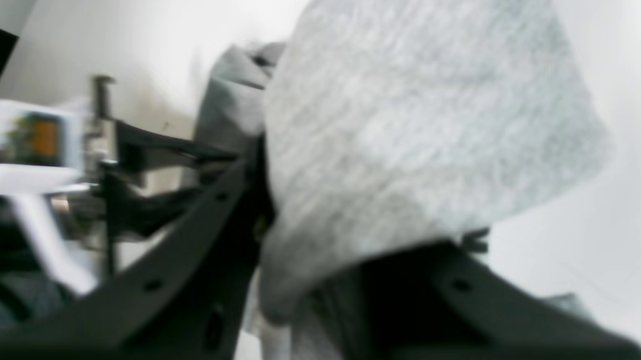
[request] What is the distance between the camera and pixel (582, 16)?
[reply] 18.8 centimetres
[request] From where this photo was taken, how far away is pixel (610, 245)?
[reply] 17.1 centimetres
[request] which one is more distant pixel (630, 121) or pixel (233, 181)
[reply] pixel (630, 121)
